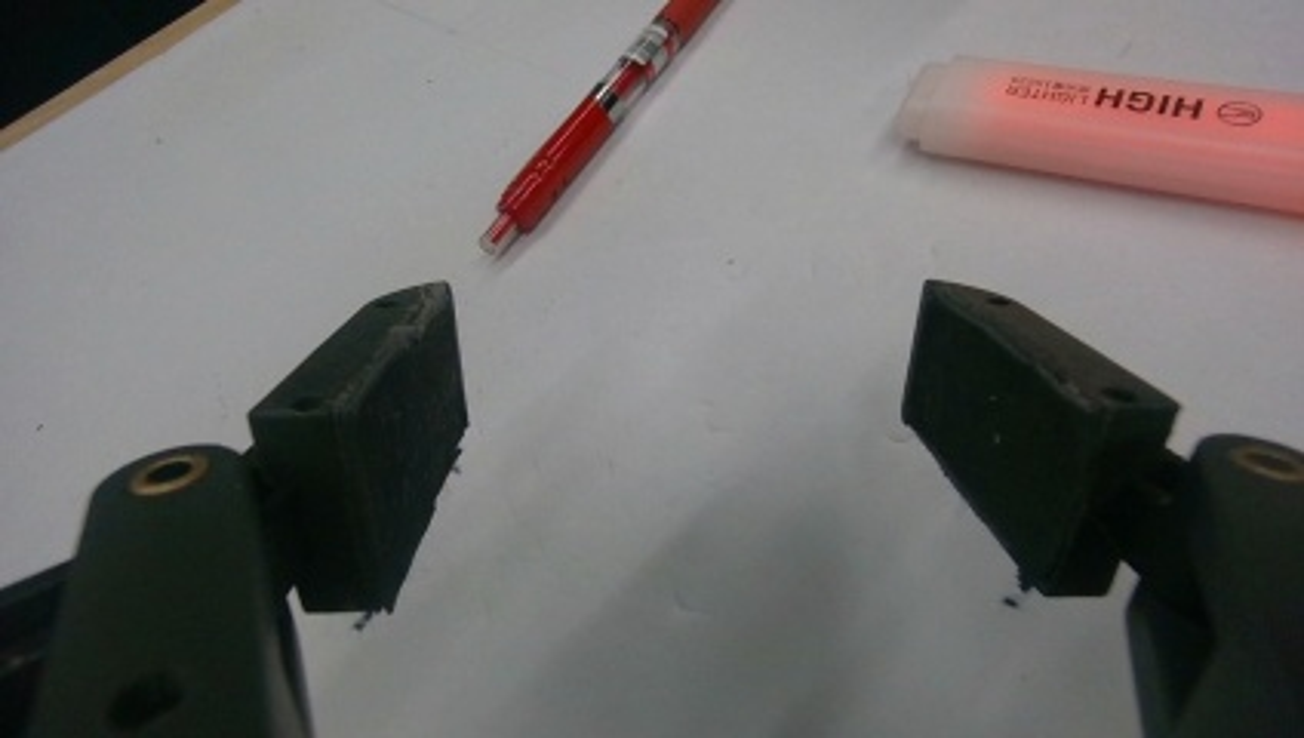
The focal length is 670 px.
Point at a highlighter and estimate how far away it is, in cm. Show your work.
Position in the image: (1191, 139)
Endpoints: (1097, 181), (1114, 74)
Size in pixels = sqrt((1114 - 1097)^2 + (181 - 74)^2) = 108 px
Physical size ≈ 2.3 cm
Depth = focal length * physical size / size in pixels = 670 * 2.3 / 108 = 14.3 cm
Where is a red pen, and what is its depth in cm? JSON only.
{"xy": [564, 155], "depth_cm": 18.7}
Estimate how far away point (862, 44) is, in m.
0.195
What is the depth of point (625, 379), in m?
0.150
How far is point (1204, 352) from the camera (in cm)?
12.2
